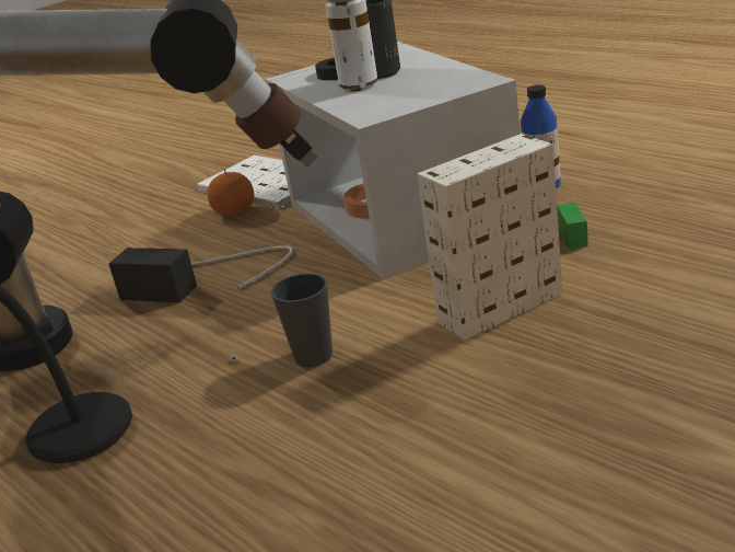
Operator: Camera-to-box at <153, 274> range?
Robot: 4.7 feet
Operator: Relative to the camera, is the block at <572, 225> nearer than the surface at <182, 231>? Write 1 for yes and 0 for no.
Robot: 1
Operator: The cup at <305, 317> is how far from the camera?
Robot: 3.9 feet
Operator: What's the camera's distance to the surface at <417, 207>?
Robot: 4.6 feet
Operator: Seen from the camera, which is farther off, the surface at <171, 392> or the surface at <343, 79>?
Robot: the surface at <343, 79>
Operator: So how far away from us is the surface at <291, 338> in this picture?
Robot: 4.0 feet
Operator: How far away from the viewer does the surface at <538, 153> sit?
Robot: 3.9 feet
